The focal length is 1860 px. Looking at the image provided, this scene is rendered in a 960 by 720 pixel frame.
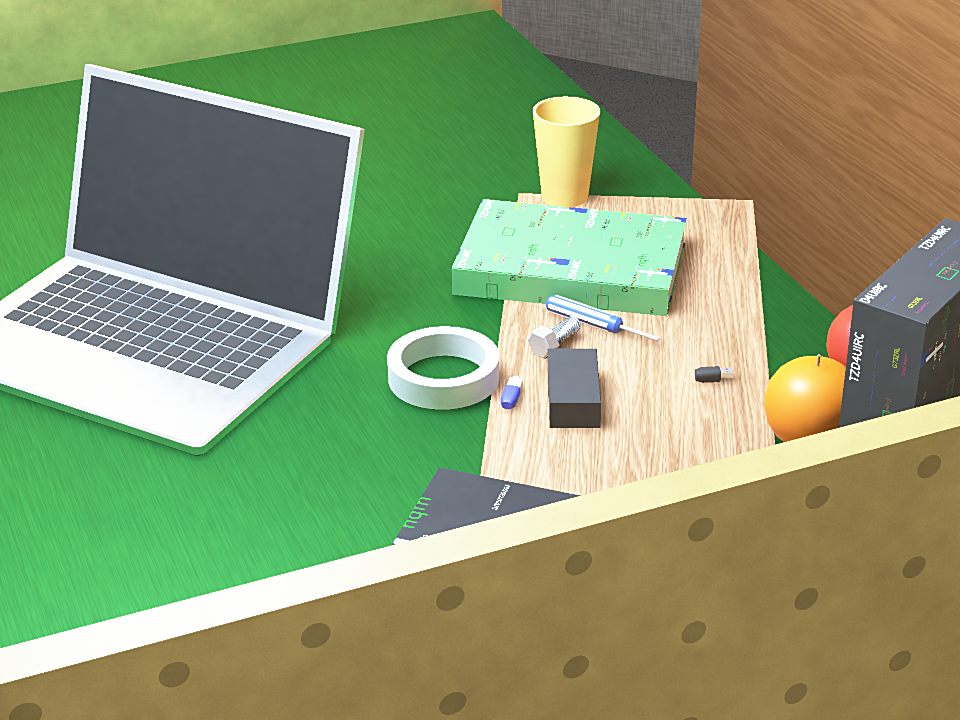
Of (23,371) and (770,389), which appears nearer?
(770,389)

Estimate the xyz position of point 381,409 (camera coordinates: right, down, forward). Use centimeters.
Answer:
(-8.7, 4.4, 164.0)

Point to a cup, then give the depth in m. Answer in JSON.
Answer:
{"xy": [565, 148], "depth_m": 1.903}

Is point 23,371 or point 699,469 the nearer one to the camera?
point 699,469

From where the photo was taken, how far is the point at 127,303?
177.3 cm

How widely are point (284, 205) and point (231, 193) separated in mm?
59

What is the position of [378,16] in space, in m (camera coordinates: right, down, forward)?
(-0.128, -0.434, 2.353)

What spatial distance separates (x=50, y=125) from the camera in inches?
83.94

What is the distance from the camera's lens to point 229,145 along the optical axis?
1.744 m

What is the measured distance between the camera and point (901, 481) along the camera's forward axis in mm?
840

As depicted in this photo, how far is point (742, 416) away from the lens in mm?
1622

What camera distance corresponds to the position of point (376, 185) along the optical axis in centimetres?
200.0

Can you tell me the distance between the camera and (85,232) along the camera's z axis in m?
1.836

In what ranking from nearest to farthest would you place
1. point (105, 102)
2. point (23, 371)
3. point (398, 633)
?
point (398, 633) < point (23, 371) < point (105, 102)

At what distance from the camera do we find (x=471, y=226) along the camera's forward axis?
1.854 m

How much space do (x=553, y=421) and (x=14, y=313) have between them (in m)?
0.535

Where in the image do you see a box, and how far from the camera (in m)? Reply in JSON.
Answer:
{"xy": [573, 388], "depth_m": 1.611}

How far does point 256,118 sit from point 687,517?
3.334ft

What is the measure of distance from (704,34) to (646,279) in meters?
0.902
